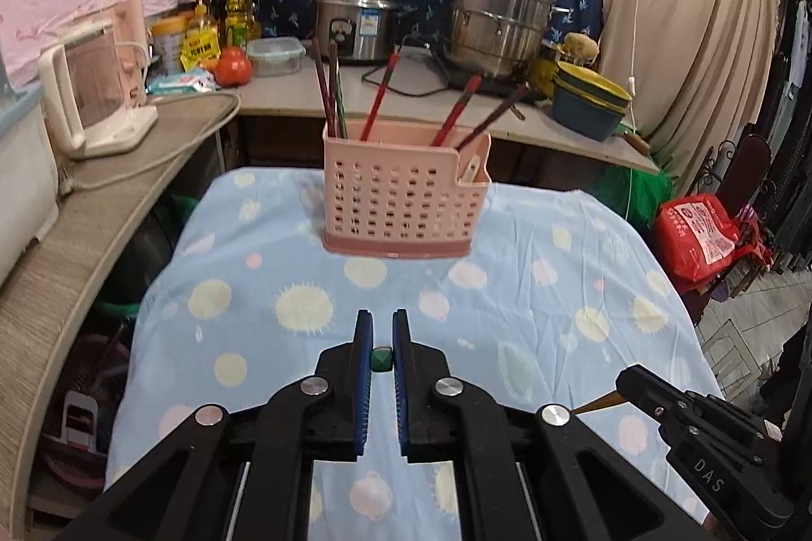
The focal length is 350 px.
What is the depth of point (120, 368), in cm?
41.8
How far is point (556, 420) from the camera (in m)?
0.061
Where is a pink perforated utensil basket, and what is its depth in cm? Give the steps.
Position in the image: (398, 198)
Edges: (324, 188), (487, 190)
Apparent span = sqrt((487 - 324)**2 + (190 - 188)**2) = 163 px
True span ~ 18.0 cm
Distance = focal length * true span / apparent span = 350 * 18.0 / 163 = 38.7 cm
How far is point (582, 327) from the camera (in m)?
0.349
